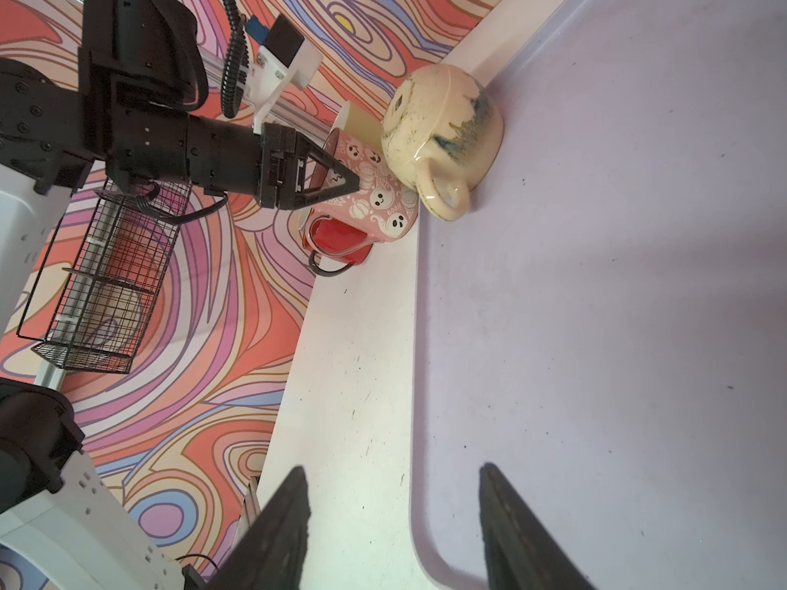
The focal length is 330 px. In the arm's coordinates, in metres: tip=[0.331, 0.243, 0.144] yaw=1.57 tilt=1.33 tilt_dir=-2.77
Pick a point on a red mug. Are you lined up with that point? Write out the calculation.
Red mug: at (337, 240)
Spot straight below the gripper: (614, 510)
Offset right in the picture ≈ -0.217 m
Offset up in the picture ≈ 0.324 m
Picture right, in the arm's axes = (cos(yaw), sin(yaw)) = (cos(1.57), sin(1.57)) = (0.001, 1.000)
Picture up, in the arm's axes = (-sin(yaw), cos(yaw)) = (-1.000, 0.001)
Move = offset right · picture right + offset up · picture up = -0.217 · (0.001, 1.000) + 0.324 · (-1.000, 0.001) = (-0.324, -0.217) m
Target = tip + move = (0.331, 0.243) + (-0.324, -0.217) = (0.007, 0.026) m
Distance to move = √((-0.324)² + (-0.217)²) = 0.390 m
Lined up (within 0.02 m)? 0.390 ≥ 0.02, so no
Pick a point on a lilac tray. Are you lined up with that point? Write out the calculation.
Lilac tray: at (649, 306)
Spot straight below the gripper: (614, 510)
Offset right in the picture ≈ 0.052 m
Offset up in the picture ≈ 0.075 m
Picture right, in the arm's axes = (cos(yaw), sin(yaw)) = (cos(1.57), sin(1.57)) = (0.001, 1.000)
Picture up, in the arm's axes = (-sin(yaw), cos(yaw)) = (-1.000, 0.001)
Move = offset right · picture right + offset up · picture up = 0.052 · (0.001, 1.000) + 0.075 · (-1.000, 0.001) = (-0.075, 0.052) m
Target = tip + move = (0.331, 0.243) + (-0.075, 0.052) = (0.256, 0.295) m
Distance to move = √((-0.075)² + 0.052²) = 0.091 m
Lined up (within 0.02 m)? 0.091 ≥ 0.02, so no
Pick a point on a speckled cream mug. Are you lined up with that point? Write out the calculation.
Speckled cream mug: at (438, 127)
Spot straight below the gripper: (614, 510)
Offset right in the picture ≈ 0.004 m
Offset up in the picture ≈ 0.243 m
Picture right, in the arm's axes = (cos(yaw), sin(yaw)) = (cos(1.57), sin(1.57)) = (0.001, 1.000)
Picture up, in the arm's axes = (-sin(yaw), cos(yaw)) = (-1.000, 0.001)
Move = offset right · picture right + offset up · picture up = 0.004 · (0.001, 1.000) + 0.243 · (-1.000, 0.001) = (-0.243, 0.004) m
Target = tip + move = (0.331, 0.243) + (-0.243, 0.004) = (0.088, 0.247) m
Distance to move = √((-0.243)² + 0.004²) = 0.243 m
Lined up (within 0.02 m)? 0.243 ≥ 0.02, so no
